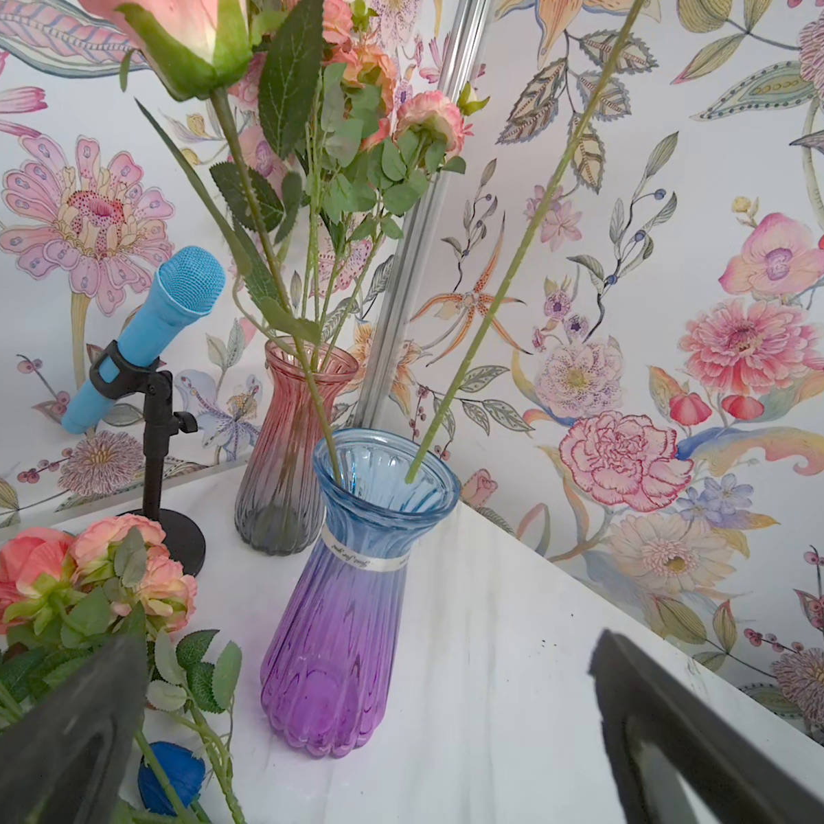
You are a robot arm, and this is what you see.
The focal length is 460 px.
Left or right: in which direction does the blue microphone need to move to be horizontally centred, with the camera kept still?
A) left B) right
B)
Taking the purple vase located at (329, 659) as the reference point, is the black stand located at (164, 421) to the right or to the left in the picture?
A) right B) left
B)
To reach the blue microphone, which vertical direction in the picture must the purple vase travel?
A) down B) up
B)
